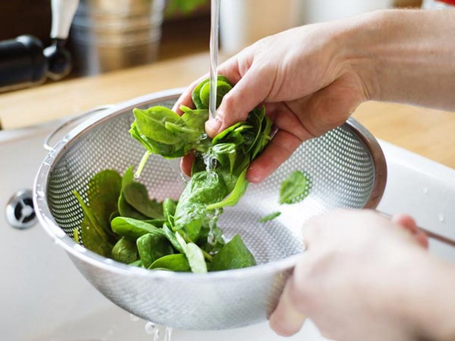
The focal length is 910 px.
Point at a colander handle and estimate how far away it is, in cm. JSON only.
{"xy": [73, 123], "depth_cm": 76.4}
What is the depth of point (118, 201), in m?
0.692
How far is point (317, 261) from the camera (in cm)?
51.6
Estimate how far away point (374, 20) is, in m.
0.669
